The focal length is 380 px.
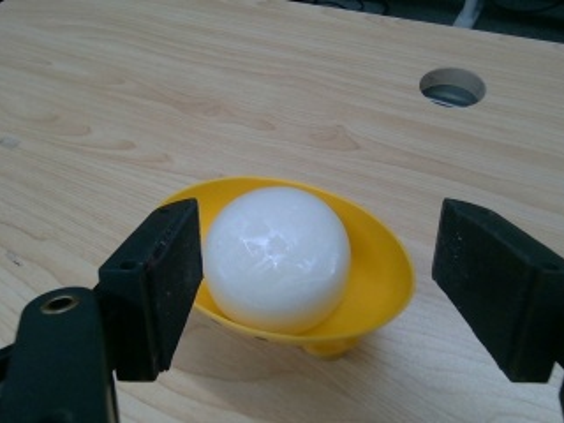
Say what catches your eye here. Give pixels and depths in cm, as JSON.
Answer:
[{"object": "yellow bowl", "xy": [381, 272], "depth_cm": 17.6}, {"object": "white ball", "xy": [279, 256], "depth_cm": 16.1}]

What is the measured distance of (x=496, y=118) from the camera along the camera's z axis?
11.05 inches

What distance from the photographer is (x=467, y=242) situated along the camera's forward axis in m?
0.089

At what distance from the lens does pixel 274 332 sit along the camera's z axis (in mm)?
155

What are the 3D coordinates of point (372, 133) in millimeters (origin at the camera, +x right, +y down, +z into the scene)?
(68, -59, 286)

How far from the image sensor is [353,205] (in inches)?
7.18

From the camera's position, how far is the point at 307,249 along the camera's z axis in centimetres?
16.2

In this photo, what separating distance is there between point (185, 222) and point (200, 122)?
239 mm

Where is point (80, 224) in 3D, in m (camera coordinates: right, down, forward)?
(-0.139, 0.009, 0.265)

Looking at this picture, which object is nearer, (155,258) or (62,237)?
(155,258)

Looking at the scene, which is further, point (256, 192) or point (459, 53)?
point (459, 53)

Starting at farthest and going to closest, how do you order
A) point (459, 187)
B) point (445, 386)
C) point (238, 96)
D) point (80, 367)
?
point (238, 96), point (459, 187), point (445, 386), point (80, 367)

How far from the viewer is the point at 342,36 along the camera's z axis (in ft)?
1.196

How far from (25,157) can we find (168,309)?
305 mm

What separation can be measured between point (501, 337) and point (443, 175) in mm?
196

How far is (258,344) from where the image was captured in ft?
0.671

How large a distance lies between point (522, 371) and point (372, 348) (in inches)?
5.09

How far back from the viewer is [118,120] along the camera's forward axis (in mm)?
326
